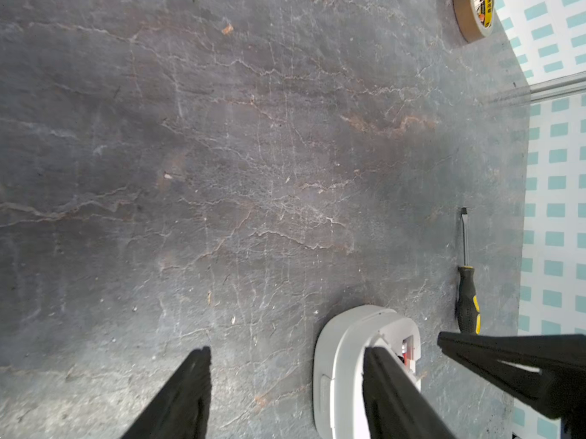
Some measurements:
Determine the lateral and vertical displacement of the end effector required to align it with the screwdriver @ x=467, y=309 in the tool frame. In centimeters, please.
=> right by 23.5; down by 18.5
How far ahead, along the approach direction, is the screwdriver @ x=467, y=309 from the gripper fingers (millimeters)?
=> 203
